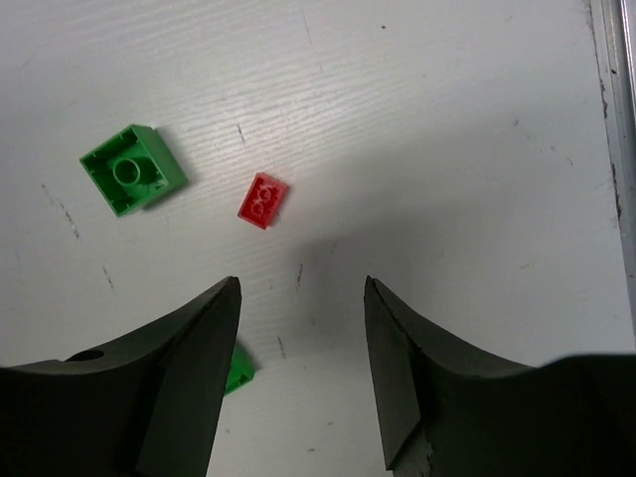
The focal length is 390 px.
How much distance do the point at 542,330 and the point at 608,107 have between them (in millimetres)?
118

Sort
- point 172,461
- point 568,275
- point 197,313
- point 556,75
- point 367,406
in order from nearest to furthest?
point 172,461 → point 197,313 → point 556,75 → point 568,275 → point 367,406

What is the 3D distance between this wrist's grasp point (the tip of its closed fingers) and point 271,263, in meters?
0.063

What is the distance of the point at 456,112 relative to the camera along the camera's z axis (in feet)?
0.616

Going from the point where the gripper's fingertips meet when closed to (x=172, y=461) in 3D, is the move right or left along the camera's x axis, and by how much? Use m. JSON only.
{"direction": "left", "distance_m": 0.025}

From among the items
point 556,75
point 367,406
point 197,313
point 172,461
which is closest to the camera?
point 172,461

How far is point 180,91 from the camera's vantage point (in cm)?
19.1

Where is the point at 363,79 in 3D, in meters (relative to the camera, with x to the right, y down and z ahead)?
(0.022, -0.080, 0.186)

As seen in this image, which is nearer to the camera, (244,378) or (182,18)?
(182,18)

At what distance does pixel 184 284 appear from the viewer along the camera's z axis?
0.702ft

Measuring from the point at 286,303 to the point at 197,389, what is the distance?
116mm

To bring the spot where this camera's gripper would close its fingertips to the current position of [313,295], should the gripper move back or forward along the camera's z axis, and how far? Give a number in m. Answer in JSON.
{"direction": "forward", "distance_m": 0.063}

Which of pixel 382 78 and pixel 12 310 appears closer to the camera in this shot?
pixel 382 78

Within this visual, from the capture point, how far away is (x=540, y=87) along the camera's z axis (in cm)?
18.4

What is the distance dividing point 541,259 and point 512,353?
54 millimetres

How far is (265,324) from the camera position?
21.7cm

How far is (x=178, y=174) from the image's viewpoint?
0.635 ft

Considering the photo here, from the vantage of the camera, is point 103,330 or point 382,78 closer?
point 382,78

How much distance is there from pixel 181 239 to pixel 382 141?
0.383 ft

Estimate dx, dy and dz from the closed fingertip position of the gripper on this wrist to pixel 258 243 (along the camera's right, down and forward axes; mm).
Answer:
(-25, -17, 57)

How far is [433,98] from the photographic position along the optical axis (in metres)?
0.187

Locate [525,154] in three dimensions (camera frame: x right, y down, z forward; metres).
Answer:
(0.102, -0.044, 0.191)

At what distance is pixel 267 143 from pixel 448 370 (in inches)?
6.12

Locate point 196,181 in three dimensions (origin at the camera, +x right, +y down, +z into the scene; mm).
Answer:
(-63, -33, 201)

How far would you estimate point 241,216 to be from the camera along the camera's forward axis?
194 mm

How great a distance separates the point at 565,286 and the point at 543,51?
4.66 inches

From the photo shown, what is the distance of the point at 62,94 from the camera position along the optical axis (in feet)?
0.636
